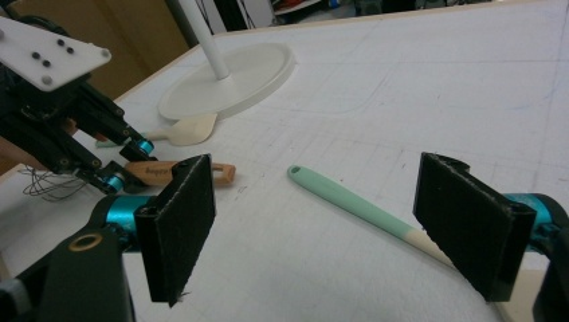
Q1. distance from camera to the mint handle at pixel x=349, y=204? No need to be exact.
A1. roughly 8 in

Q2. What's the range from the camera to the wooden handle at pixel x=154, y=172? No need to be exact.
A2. roughly 11 in

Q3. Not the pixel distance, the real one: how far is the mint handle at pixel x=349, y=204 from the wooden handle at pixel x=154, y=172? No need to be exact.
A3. roughly 7 in

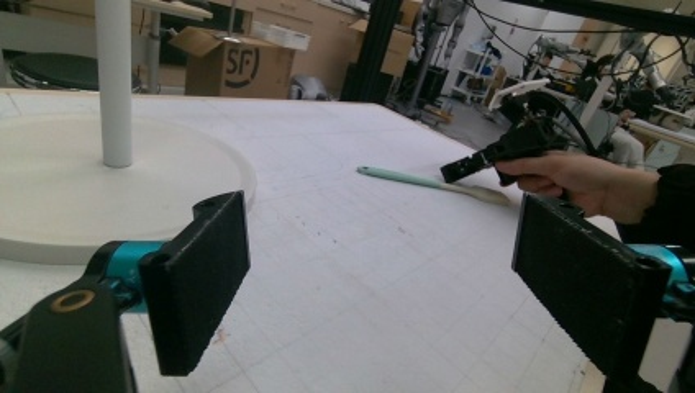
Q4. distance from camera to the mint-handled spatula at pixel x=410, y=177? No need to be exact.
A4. roughly 17 in

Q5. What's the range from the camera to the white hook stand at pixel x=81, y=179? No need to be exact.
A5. roughly 10 in

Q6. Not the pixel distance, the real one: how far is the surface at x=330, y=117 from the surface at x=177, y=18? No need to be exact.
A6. roughly 72 in

